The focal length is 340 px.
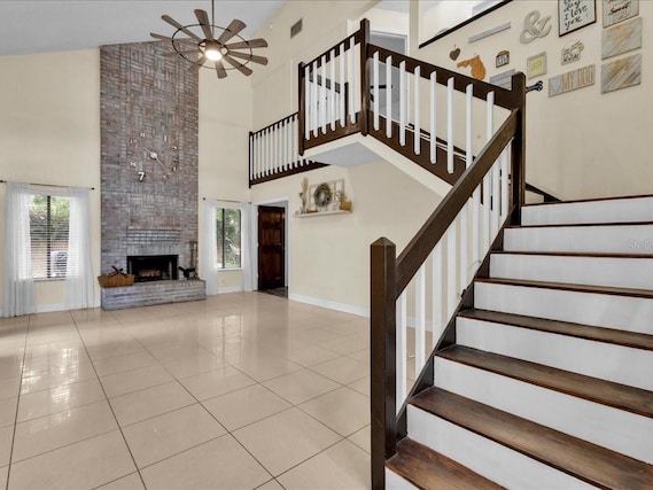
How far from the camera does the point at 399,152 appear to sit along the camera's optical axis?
372 cm

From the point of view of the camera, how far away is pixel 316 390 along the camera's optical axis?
113 inches

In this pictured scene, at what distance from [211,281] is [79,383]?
476cm

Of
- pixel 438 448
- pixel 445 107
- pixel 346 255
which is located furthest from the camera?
pixel 346 255

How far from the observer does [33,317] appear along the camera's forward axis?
5.51 metres

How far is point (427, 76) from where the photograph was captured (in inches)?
134

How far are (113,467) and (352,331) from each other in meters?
3.26

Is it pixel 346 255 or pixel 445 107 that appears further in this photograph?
pixel 346 255

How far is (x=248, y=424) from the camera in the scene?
233cm

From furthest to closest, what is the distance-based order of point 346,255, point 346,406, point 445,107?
point 346,255 → point 445,107 → point 346,406

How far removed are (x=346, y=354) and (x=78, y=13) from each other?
6188 millimetres

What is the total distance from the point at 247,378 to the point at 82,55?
6961 mm

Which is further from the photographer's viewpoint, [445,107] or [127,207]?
[127,207]

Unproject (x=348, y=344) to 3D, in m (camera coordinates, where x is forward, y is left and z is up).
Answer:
(4.11, -0.26, -1.21)

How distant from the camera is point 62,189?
236 inches

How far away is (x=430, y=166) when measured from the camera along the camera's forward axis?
3.43m

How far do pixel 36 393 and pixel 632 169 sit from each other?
562 cm

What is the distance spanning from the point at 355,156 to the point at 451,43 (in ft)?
6.31

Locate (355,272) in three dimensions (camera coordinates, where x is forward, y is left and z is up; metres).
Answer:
(5.81, -0.48, -0.47)

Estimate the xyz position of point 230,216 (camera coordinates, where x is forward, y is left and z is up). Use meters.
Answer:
(8.25, 2.37, 0.70)

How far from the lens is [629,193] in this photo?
3206mm

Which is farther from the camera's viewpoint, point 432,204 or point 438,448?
point 432,204

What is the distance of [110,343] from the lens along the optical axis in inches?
163
